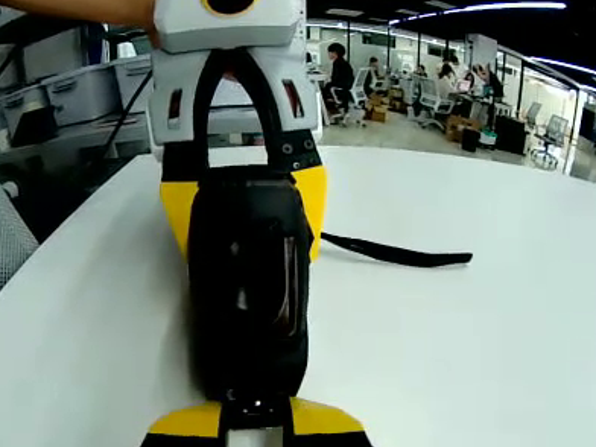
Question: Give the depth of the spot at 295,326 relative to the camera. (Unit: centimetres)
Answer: approx. 11.0 centimetres

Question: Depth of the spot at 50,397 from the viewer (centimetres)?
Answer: approx. 10.6 centimetres

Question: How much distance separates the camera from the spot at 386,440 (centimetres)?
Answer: approx. 11.0 centimetres

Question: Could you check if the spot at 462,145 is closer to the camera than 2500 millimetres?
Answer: nope

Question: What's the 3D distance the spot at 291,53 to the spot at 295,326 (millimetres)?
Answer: approx. 146 millimetres

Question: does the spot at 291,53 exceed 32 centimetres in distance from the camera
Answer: nope

